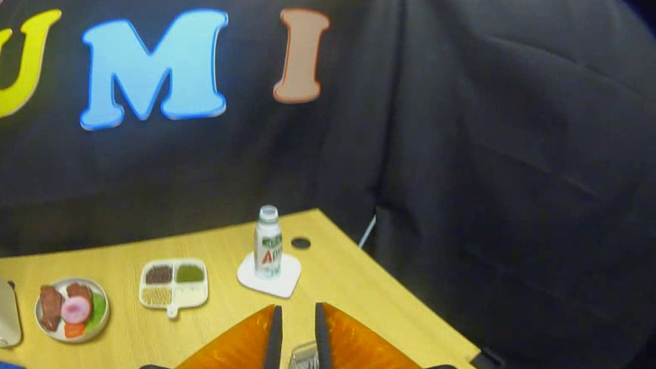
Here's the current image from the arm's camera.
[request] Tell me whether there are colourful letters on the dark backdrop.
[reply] Yes, there are colourful letters on the dark backdrop.
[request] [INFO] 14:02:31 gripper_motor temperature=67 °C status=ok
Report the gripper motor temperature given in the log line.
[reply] The gripper motor temperature is 67 °C.
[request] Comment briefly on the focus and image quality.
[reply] Slightly soft and grainy
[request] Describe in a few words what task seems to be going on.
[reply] Handling food and tabletop items
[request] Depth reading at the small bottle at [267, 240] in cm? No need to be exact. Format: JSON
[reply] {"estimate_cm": 51}
